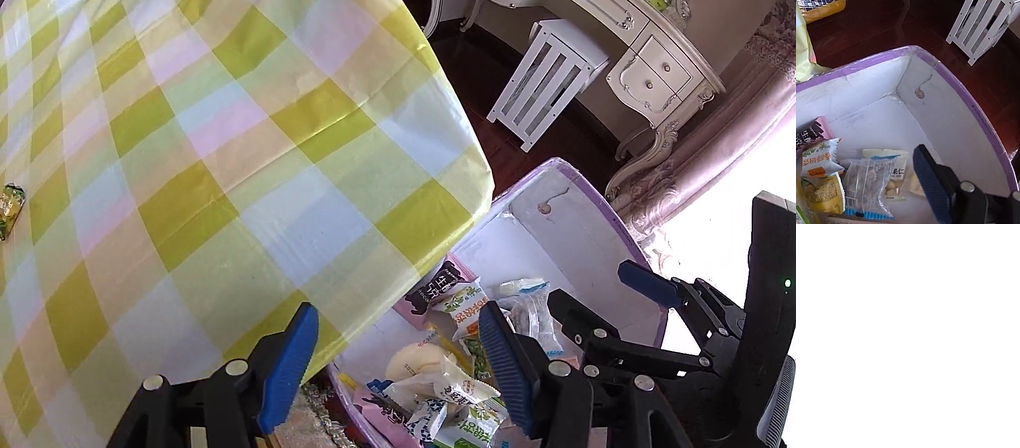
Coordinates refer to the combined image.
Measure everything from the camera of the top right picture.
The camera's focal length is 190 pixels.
Operator: depth from camera for point (878, 132)
a) 151 mm
b) 289 mm
Robot: b
Operator: What's the distance to point (874, 57) from the camera position?
a) 203 mm
b) 44 mm
c) 94 mm
Robot: a
Operator: how far away is the white stool near (984, 15) from the camera in this shot
a) 418 mm
b) 832 mm
c) 1653 mm
Robot: b
Operator: Camera-to-point (854, 23) range?
a) 1433 mm
b) 992 mm
c) 2070 mm
d) 687 mm
Robot: b
Operator: need distance the white stool near (984, 15) to point (878, 132)
a) 2672 mm
b) 1831 mm
c) 1255 mm
d) 860 mm
Robot: d
Operator: What's the camera's distance to point (930, 101)?
a) 275 mm
b) 398 mm
c) 830 mm
d) 575 mm
Robot: a
Operator: Tell me the distance from the viewpoint to point (849, 95).
a) 510 mm
b) 112 mm
c) 239 mm
d) 1086 mm
Robot: c
